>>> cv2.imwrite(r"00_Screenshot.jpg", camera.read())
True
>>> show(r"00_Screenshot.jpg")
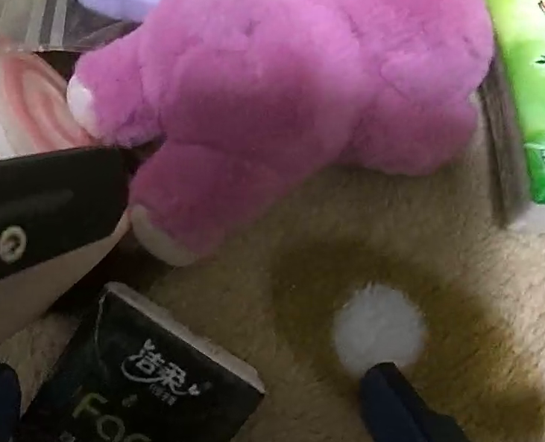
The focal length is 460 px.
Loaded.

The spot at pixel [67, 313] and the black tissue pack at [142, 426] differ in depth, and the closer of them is the black tissue pack at [142, 426].
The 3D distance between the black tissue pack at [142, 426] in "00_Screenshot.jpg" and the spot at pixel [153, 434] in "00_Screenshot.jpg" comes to 0.003m.
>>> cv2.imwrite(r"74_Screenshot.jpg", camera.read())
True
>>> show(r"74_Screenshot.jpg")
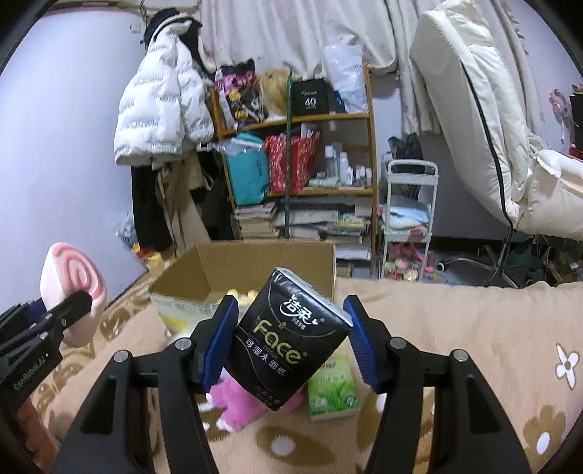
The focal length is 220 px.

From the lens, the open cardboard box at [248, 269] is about 0.377m away.
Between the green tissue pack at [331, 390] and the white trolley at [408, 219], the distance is 0.740m.
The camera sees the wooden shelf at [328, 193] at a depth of 0.950m.
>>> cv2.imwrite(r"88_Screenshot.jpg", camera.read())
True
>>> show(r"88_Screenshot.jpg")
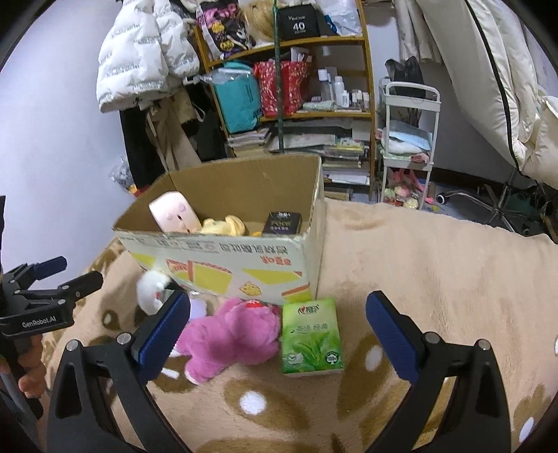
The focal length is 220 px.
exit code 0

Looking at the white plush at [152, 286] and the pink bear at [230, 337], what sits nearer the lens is the pink bear.
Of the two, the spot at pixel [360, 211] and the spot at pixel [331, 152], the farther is the spot at pixel [331, 152].
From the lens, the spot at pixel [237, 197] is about 0.316m away.
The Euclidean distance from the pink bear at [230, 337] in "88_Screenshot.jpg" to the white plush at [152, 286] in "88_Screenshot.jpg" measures 0.124m.
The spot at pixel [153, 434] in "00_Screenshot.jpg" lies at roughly 0.090m from the camera.
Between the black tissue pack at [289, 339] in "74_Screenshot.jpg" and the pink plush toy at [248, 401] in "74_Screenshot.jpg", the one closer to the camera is the black tissue pack.
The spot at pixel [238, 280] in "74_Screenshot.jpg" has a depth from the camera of 0.389m.
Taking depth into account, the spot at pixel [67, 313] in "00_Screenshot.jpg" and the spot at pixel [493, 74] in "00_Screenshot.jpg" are 0.138m apart.
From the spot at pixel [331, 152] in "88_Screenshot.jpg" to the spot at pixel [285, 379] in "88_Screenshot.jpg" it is 0.902m.
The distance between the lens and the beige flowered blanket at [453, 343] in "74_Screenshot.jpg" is 0.242m.
